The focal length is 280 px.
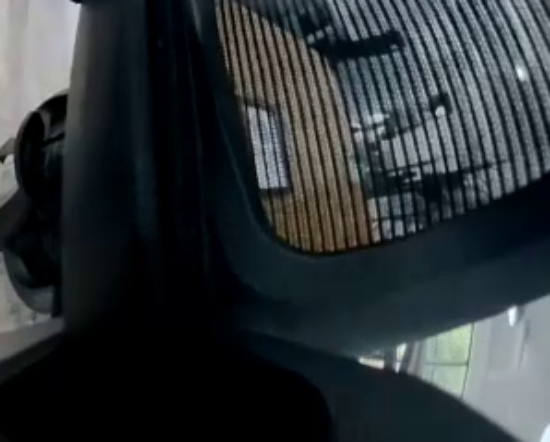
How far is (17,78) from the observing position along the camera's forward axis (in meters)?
0.666

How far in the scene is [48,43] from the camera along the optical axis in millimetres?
777

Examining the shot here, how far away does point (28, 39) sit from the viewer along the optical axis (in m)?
0.690

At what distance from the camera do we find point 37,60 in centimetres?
73.7

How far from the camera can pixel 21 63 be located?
674 millimetres

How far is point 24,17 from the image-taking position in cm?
66.1

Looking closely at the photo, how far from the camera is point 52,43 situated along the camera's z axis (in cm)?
79.1

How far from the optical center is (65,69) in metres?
0.855
